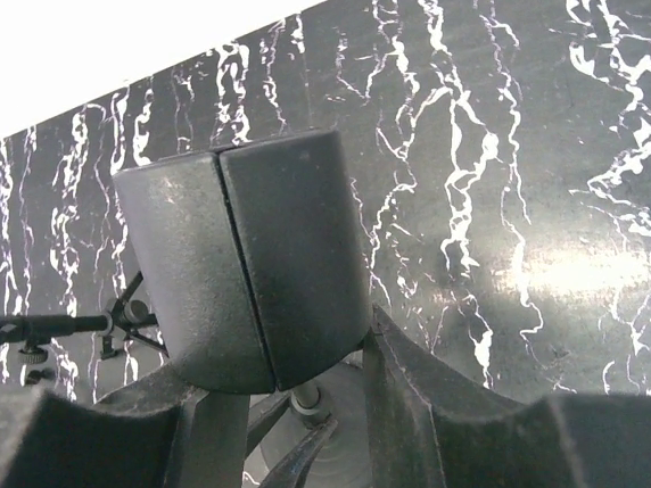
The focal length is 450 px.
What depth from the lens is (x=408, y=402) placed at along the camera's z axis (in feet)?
0.24

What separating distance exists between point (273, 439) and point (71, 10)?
440mm

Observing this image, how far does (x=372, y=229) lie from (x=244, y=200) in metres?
0.33

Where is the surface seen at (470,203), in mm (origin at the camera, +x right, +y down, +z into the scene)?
(118, -33, 367)

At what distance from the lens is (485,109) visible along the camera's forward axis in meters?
0.37

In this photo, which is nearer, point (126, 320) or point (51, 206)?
point (126, 320)

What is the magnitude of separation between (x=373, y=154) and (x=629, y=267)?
8.54 inches

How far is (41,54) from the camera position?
47.7cm

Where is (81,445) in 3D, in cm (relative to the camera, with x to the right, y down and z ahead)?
(-2.2, 1.9, 4.0)

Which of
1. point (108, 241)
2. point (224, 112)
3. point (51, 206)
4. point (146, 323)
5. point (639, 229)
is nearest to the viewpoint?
point (639, 229)

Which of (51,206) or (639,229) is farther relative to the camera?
(51,206)

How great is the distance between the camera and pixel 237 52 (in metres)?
0.48

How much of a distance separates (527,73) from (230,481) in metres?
0.37

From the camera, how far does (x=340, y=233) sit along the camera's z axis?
8.9cm

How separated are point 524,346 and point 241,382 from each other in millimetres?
310

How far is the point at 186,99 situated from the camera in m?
0.50

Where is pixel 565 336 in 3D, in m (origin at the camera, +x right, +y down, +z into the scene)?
(0.177, 0.068, 0.330)

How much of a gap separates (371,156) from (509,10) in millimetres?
161

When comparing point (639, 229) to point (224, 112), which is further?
point (224, 112)

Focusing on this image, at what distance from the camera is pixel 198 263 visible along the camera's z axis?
0.08 metres

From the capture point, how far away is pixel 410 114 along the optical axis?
0.40 metres

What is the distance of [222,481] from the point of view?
8.4cm

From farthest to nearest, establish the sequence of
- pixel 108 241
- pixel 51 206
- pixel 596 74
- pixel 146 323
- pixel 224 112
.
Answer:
pixel 51 206
pixel 108 241
pixel 224 112
pixel 146 323
pixel 596 74
